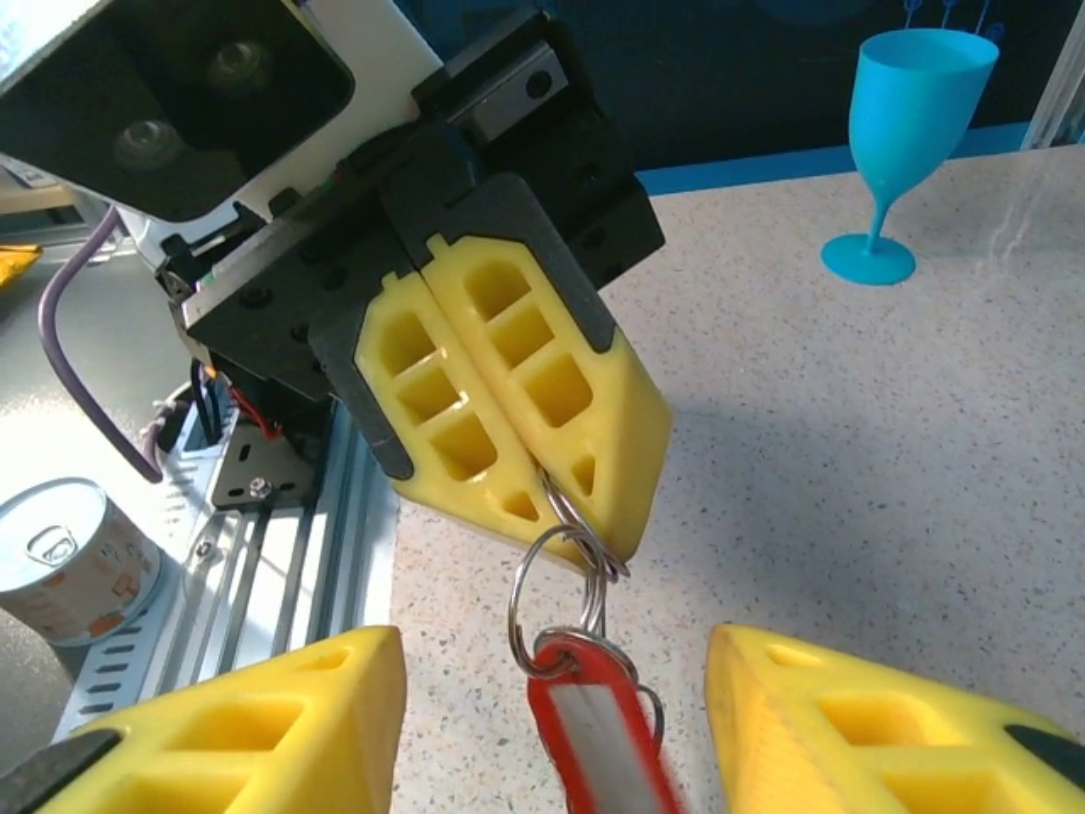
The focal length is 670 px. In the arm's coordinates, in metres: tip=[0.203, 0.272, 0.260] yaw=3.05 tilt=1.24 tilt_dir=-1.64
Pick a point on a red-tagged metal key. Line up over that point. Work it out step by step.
Red-tagged metal key: pixel (589, 716)
Going straight down, the gripper lands at: (561, 703)
Error right in the picture ≈ 0.004 m
Error up in the picture ≈ -0.002 m
Picture right, in the arm's axes = (cos(yaw), sin(yaw)) = (cos(3.05), sin(3.05)) = (-0.996, 0.091)
Picture up, in the arm's axes = (-sin(yaw), cos(yaw)) = (-0.091, -0.996)
Move = error right × picture right + error up × picture up = 0.004 × (-0.996, 0.091) + (-0.002) × (-0.091, -0.996) = (-0.004, 0.002) m
New position = tip + move = (0.203, 0.272) + (-0.004, 0.002) = (0.199, 0.274) m
Length of the move = √((-0.004)² + 0.002²) = 0.004 m
Lined up to begin with (within 0.02 m)? 0.004 < 0.02, so yes
